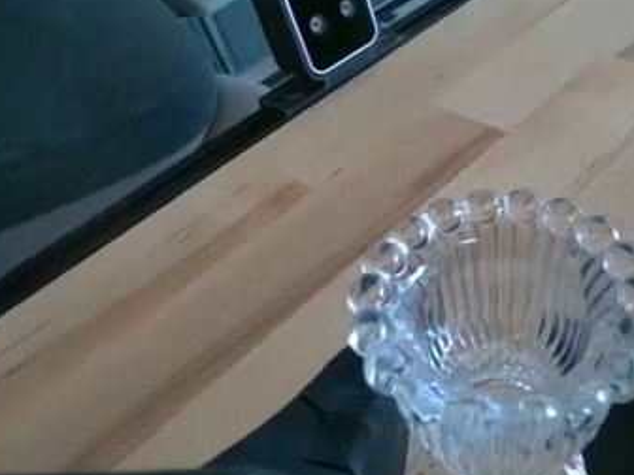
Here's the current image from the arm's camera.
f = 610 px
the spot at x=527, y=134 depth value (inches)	9.1
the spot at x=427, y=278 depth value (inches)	3.5
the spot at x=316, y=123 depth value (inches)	11.0
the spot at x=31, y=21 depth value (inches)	19.9
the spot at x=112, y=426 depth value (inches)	7.6
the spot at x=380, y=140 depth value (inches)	10.1
